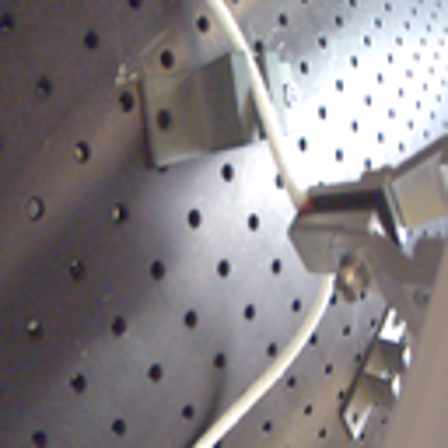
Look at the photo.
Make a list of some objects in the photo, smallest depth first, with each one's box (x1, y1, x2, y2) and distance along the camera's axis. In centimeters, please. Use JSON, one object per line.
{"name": "metal bracket", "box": [144, 52, 298, 168], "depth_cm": 16.2}
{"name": "metal bracket", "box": [340, 308, 413, 441], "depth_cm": 23.9}

